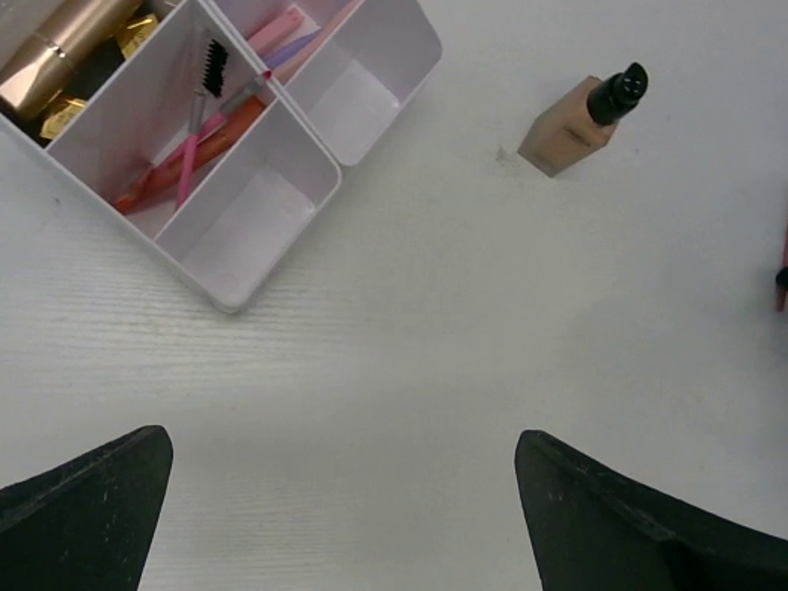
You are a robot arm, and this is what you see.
> Figure out the length of the bottle at (579,124).
3.7 inches
> How wide do my fingers need to spread to hold the bottle at (579,124)?
1.5 inches
> Which of the white divided box at (255,199) and the gold lipstick tube at (41,68) is at the greater distance from the camera?
the white divided box
> So how far away from us is the bottle at (579,124) in this picture?
13.7 inches
> Straight-line distance, the bottle at (579,124) to the white divided box at (255,199)?
7.9 inches
